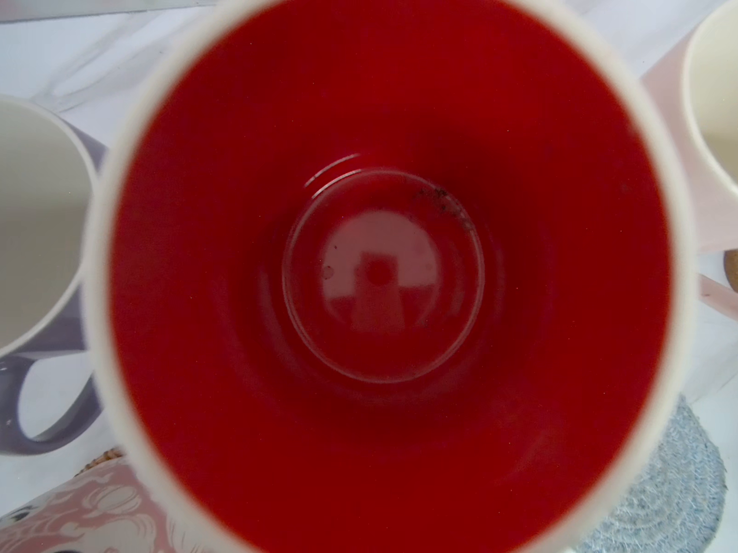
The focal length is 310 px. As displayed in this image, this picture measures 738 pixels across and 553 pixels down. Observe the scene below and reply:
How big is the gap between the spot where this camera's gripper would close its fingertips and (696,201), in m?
0.133

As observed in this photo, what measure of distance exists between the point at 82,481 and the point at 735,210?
27.6 centimetres

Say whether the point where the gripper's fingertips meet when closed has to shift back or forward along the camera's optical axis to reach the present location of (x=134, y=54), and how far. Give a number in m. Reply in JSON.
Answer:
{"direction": "forward", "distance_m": 0.123}

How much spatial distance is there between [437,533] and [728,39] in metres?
0.177

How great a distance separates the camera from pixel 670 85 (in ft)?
0.326

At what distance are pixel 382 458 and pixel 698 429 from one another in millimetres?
222

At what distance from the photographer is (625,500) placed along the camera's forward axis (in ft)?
0.573

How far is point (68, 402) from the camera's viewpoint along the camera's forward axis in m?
0.194

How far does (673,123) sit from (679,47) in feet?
0.090

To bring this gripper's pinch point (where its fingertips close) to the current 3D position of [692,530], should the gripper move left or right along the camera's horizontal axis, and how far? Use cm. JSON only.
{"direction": "right", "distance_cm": 18.2}

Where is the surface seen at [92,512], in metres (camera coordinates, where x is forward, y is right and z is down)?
(0.132, -0.109, 0.088)

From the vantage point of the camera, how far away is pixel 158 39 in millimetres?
219

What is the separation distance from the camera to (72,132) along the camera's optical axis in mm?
112

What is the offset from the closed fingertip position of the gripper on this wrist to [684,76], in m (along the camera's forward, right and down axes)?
(0.001, 0.100, -0.111)

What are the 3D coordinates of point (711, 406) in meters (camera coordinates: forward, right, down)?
(0.183, 0.214, 0.076)

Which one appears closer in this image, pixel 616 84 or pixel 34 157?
pixel 616 84

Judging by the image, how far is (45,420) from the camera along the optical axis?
19.3 cm

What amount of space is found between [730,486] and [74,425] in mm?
354

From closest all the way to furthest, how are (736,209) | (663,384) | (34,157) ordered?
(663,384) < (736,209) < (34,157)

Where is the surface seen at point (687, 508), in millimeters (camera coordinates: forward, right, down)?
(173, 186, 126)

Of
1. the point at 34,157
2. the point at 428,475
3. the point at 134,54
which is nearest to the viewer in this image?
the point at 428,475

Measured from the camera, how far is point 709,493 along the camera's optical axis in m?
0.173

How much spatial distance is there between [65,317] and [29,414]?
142mm

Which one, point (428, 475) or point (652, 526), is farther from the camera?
point (652, 526)

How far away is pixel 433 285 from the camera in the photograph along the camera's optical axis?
0.122 metres

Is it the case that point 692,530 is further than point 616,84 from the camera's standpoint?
Yes

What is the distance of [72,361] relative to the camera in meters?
0.196
